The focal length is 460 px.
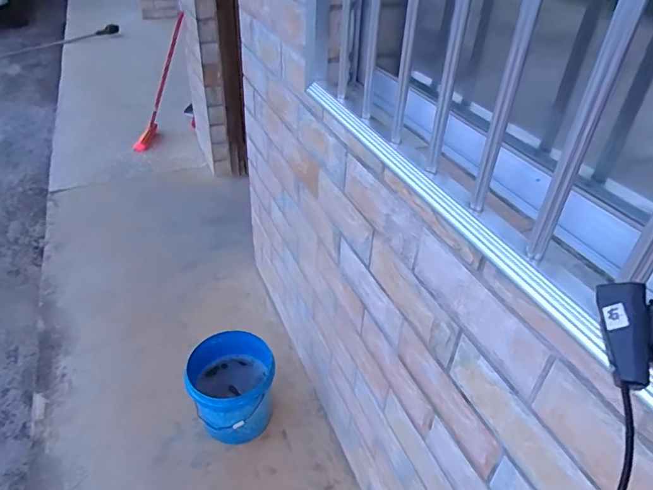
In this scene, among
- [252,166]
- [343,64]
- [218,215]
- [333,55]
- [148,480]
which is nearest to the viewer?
[343,64]

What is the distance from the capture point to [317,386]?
4.768 feet

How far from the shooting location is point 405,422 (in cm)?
95.6

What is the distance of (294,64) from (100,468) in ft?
3.958

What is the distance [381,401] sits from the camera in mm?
1042

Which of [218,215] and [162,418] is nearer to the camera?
[162,418]

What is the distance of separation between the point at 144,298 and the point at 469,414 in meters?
1.438

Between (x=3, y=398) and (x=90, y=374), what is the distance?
325 millimetres

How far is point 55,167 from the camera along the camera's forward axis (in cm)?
240.3

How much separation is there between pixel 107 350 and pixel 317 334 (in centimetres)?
79.2

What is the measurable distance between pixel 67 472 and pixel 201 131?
76.11 inches

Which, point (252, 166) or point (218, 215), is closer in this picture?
point (252, 166)

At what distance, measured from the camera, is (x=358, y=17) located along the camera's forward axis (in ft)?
3.164

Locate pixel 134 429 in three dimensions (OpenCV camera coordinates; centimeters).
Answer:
(-57.7, 55.4, 139.5)

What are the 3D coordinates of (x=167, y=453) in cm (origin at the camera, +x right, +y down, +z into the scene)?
(-44.9, 58.8, 131.0)

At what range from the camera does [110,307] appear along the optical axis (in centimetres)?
176.7

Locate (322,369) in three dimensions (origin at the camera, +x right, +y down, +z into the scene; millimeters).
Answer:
(-13, 382, 1418)

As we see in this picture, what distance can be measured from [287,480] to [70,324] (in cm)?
96.7

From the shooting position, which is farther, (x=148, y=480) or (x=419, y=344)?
(x=148, y=480)

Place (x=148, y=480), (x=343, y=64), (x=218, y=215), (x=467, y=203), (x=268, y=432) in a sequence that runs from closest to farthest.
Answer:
(x=467, y=203)
(x=343, y=64)
(x=148, y=480)
(x=268, y=432)
(x=218, y=215)

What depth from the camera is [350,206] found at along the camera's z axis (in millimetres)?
994

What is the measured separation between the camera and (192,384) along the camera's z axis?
1321mm

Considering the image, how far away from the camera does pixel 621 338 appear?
1.028ft
